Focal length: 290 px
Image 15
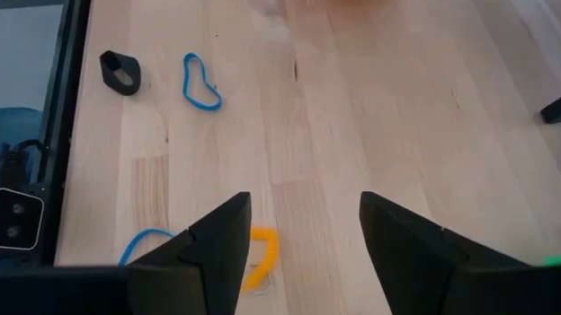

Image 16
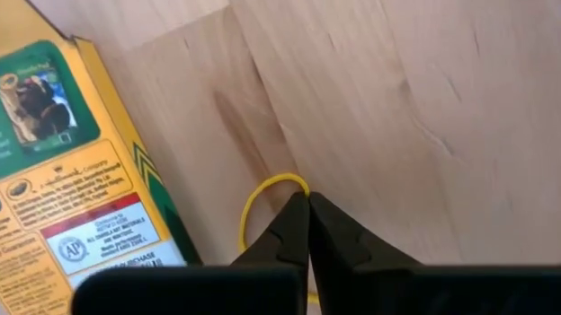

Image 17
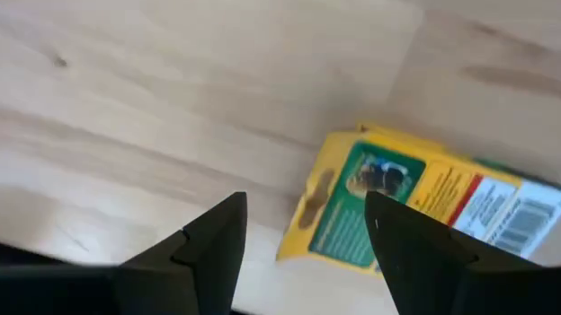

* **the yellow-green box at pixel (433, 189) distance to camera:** 12.7cm
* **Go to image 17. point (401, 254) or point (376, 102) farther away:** point (376, 102)
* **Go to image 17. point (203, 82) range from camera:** 12.9cm
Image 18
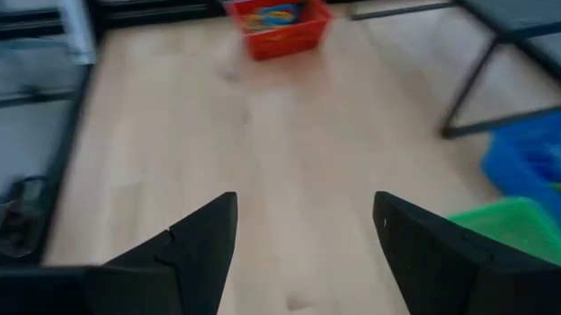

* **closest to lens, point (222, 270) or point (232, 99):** point (222, 270)
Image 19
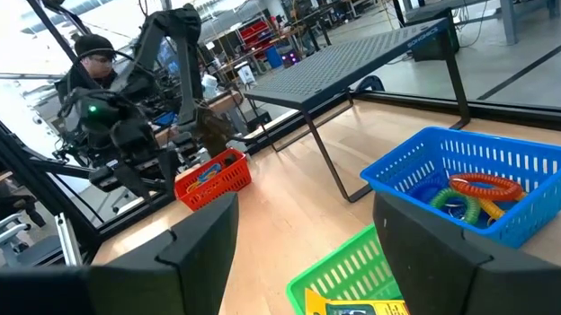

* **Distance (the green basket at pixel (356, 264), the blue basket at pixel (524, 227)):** 13.3cm
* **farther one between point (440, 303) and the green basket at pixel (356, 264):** the green basket at pixel (356, 264)
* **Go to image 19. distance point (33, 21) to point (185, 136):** 470.5cm
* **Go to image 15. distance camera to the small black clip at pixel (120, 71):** 29.6cm
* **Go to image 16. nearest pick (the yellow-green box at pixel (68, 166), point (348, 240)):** point (348, 240)
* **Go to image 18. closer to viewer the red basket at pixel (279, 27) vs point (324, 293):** point (324, 293)
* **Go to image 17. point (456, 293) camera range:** 6.0cm
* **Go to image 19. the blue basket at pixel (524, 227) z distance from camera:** 22.6cm
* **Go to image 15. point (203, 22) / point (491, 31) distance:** 34.5cm
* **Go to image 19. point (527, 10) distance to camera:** 289.9cm
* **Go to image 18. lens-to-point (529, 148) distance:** 35.5cm
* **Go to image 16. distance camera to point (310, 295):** 11.6cm
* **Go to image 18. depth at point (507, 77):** 45.9cm
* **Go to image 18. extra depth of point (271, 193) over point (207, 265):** 26.7cm
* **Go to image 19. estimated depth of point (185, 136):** 51.8cm
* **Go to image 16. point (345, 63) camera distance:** 9.8cm
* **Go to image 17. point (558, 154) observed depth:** 12.8cm
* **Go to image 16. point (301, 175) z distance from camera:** 10.6cm
